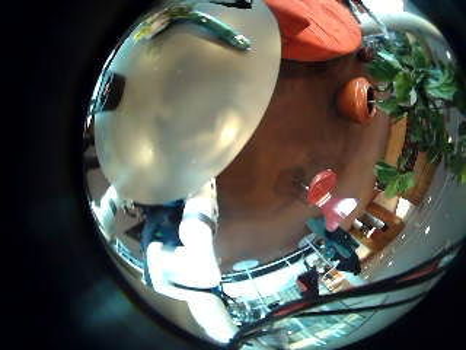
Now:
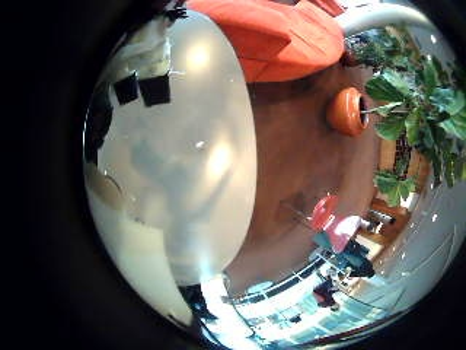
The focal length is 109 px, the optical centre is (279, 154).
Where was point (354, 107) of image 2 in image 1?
[362, 95]
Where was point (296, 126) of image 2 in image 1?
[306, 103]
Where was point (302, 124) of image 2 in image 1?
[312, 103]
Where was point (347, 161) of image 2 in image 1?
[351, 152]
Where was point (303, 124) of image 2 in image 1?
[313, 103]
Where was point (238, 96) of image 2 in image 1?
[274, 38]
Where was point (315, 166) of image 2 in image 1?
[319, 147]
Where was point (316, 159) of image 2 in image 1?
[321, 140]
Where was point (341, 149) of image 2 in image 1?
[347, 138]
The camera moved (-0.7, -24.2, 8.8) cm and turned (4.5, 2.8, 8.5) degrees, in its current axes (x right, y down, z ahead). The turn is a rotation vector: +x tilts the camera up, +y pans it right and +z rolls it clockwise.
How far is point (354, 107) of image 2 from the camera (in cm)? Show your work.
Match in image 1: (362, 95)
Lens distortion: too large to triangulate
Estimated depth ≈ 100.3 cm
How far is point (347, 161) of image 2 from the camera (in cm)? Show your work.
Match in image 1: (351, 152)
Lens distortion: too large to triangulate
Estimated depth ≈ 206.0 cm
